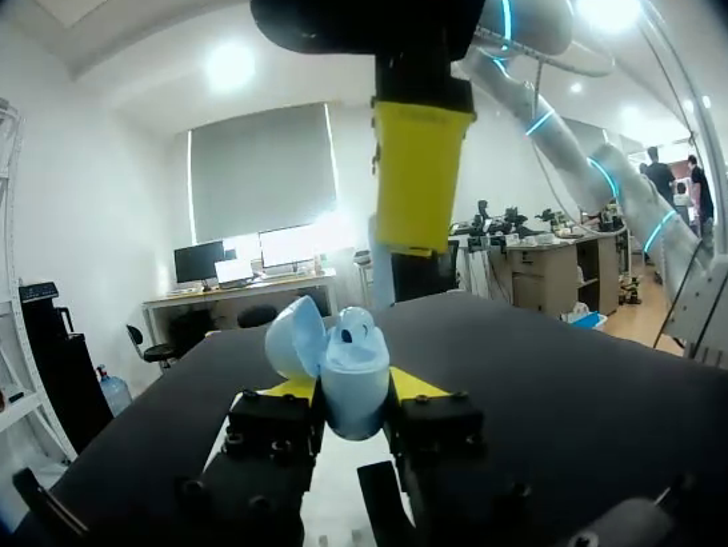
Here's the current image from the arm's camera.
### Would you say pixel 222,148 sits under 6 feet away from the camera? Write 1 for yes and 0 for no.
0

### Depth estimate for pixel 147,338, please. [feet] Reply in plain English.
The z-distance from the camera to pixel 147,338 is 6.0 feet.

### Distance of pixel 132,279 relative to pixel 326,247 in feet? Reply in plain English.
Measured in 3D, the distance from pixel 326,247 to pixel 132,279 is 5.8 feet.

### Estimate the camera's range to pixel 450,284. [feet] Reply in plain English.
Looking through the camera, pixel 450,284 is about 5.9 feet away.

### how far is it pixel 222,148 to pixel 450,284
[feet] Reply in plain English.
The real-world distance between pixel 222,148 and pixel 450,284 is approximately 8.2 feet.

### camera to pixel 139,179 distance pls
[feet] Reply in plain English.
From the lens, pixel 139,179 is about 6.1 feet away.

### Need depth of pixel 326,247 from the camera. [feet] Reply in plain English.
Seen from the camera, pixel 326,247 lies at a depth of 8.2 feet.

